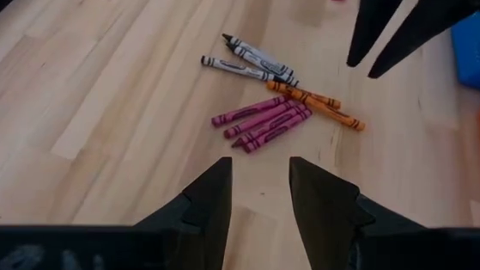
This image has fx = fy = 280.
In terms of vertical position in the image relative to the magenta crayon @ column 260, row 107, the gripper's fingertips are further down.
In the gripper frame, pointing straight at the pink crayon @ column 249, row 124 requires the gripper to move down.
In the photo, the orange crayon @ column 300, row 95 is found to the right of the gripper.
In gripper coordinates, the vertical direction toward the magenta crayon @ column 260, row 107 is down.
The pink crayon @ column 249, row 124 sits 16.4 cm from the gripper's fingertips.
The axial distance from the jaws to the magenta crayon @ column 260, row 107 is 17.5 cm.
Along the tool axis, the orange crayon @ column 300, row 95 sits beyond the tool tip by 18.8 cm.
